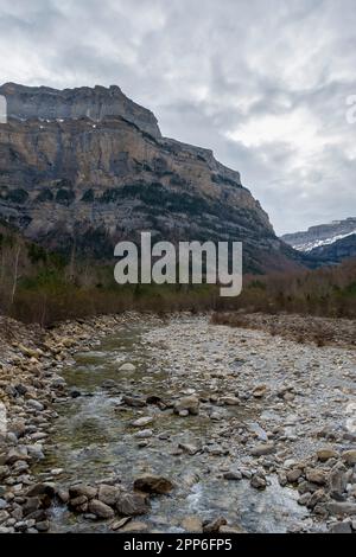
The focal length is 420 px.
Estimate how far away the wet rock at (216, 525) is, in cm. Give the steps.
Endpoints: (202, 530), (227, 521)
Physical size ≈ 34.3 cm
Size in pixels = √((227 - 202)² + (530 - 521)²) = 27 px
Depth = focal length × physical size / size in pixels = 420 × 34.3 / 27 = 533.6 cm
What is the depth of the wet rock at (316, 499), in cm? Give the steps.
Endpoints: (306, 505), (325, 493)
Physical size ≈ 33.6 cm
Size in pixels = √((325 - 306)² + (505 - 493)²) = 22 px
Depth = focal length × physical size / size in pixels = 420 × 33.6 / 22 = 641.5 cm
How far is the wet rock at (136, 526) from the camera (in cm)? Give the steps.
Endpoints: (122, 527), (148, 527)
Physical size ≈ 34.7 cm
Size in pixels = 148 - 122 = 26 px
Depth = focal length × physical size / size in pixels = 420 × 34.7 / 26 = 560.5 cm
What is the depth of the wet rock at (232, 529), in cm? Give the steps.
Endpoints: (218, 531), (247, 531)
Physical size ≈ 37.8 cm
Size in pixels = 247 - 218 = 29 px
Depth = focal length × physical size / size in pixels = 420 × 37.8 / 29 = 547.4 cm
